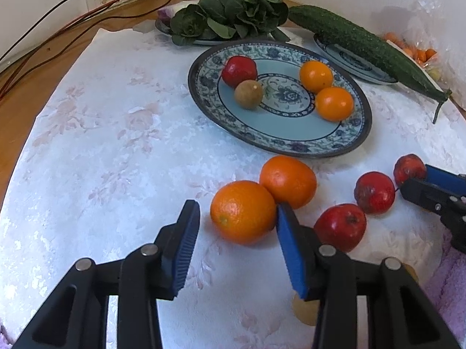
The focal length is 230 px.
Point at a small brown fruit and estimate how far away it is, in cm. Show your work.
Location: (248, 92)
Edge pixels: (234, 94), (263, 94)
Size in the image = 263 - 234 = 29 px
True size ≈ 2.3 cm
Depth = focal length * true size / size in the image = 230 * 2.3 / 29 = 18.2 cm
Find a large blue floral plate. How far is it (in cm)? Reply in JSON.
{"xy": [287, 125], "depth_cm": 18.3}
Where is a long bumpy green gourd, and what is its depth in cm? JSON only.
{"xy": [332, 27], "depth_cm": 27.1}
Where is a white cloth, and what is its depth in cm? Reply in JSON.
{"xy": [120, 144], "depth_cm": 15.9}
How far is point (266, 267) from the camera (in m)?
0.116
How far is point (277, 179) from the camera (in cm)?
12.3
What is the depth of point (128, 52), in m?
0.248
